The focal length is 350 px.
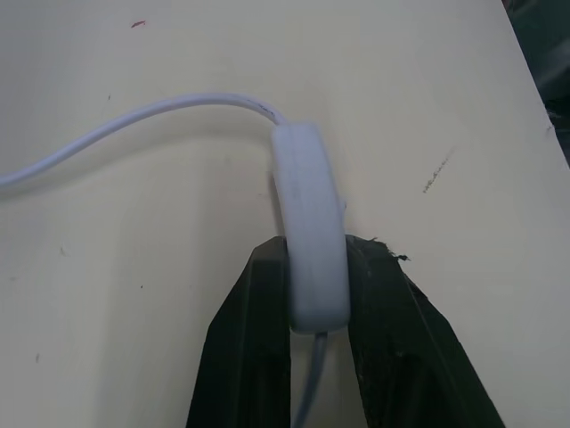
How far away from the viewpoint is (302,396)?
88 millimetres

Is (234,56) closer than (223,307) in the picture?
No

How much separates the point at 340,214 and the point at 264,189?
44 millimetres

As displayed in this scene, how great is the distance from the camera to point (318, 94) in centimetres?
13.4

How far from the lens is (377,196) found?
0.117 m

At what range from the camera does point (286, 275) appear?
7.6 centimetres

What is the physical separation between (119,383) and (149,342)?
1.4 cm

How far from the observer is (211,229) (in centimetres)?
11.7

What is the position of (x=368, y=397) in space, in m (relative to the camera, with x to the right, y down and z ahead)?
(0.017, 0.037, 0.070)

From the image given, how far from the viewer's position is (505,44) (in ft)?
0.457

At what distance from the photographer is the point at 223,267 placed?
0.366 ft

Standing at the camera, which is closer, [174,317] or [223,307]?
[223,307]

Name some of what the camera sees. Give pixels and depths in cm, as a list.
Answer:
- switch (309, 234): 7.9 cm

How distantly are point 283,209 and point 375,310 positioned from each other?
0.032 m

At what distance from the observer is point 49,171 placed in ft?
0.436

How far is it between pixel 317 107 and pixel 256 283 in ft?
0.271

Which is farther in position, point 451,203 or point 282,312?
point 451,203

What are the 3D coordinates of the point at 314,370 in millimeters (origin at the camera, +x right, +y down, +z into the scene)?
(8, 40, 90)
